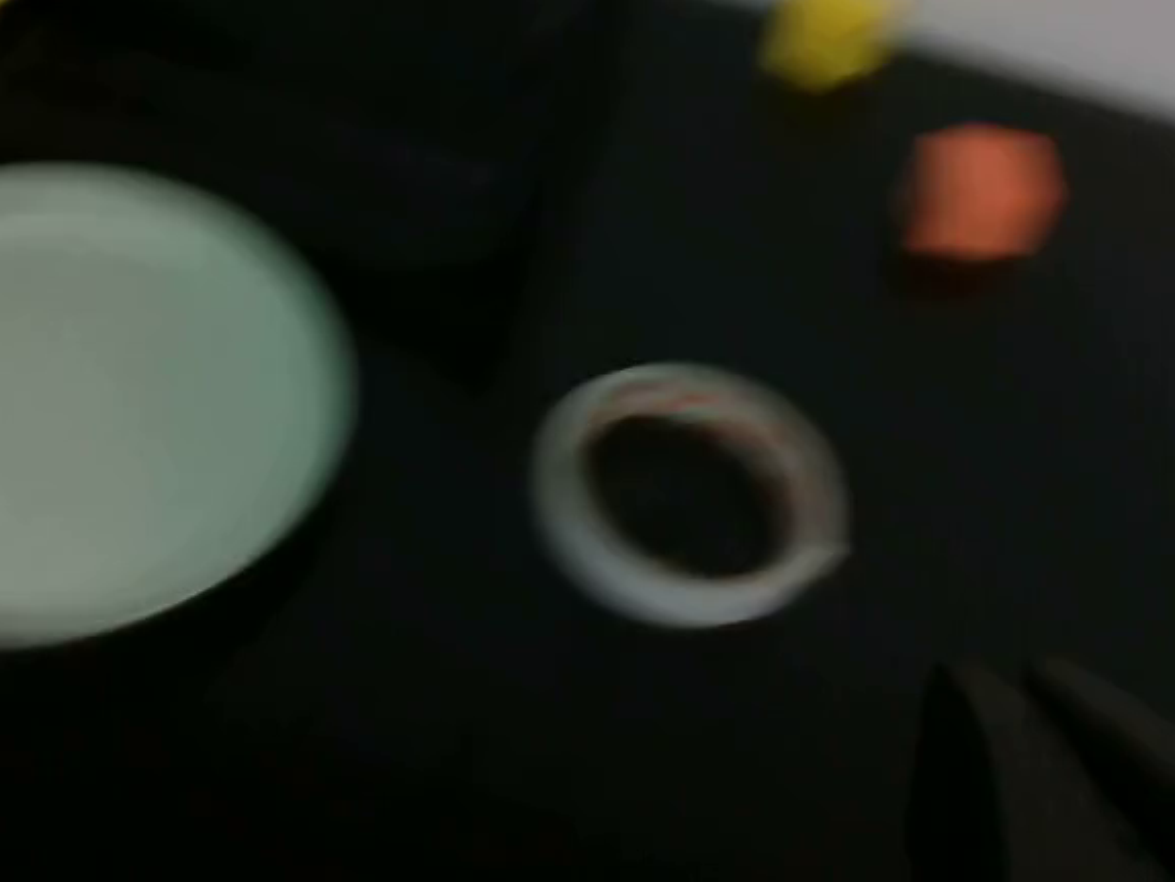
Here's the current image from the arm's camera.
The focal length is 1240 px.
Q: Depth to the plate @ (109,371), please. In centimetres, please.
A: ~43.3 centimetres
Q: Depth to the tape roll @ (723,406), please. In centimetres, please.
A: ~46.9 centimetres
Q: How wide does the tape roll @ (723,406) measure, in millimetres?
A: ~117 millimetres
